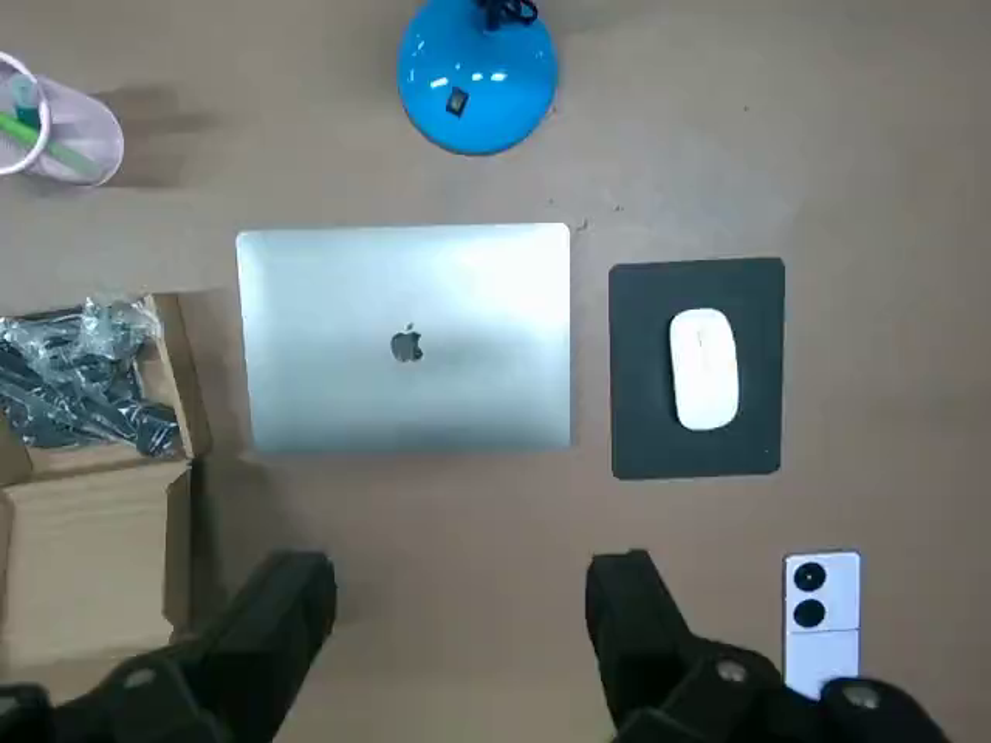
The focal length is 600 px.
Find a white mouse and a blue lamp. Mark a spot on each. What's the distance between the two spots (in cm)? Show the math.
White mouse: at (700, 369), depth: about 54.3 cm
Blue lamp: at (477, 64), depth: about 52.2 cm
Difference across the image: about 33.5 cm
Depth difference = 54.3 - 52.2 = 2.1 cm
Total distance = sqrt(difference across the image^2 + depth difference^2) = sqrt(33.5^2 + 2.1^2) = 33.6 cm
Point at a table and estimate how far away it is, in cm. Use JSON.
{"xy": [883, 171], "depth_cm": 53.8}
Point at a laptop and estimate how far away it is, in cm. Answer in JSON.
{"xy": [406, 342], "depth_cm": 56.3}
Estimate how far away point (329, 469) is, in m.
0.587
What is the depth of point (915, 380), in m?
0.567
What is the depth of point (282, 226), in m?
0.552
